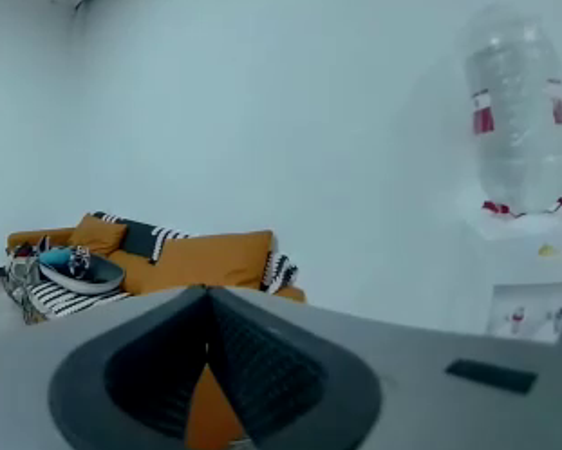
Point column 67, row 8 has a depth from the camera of 5.3 ft.
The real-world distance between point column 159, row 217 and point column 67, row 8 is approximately 8.5 ft.
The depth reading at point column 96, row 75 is 5.6 ft.
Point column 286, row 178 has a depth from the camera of 3.7 ft.
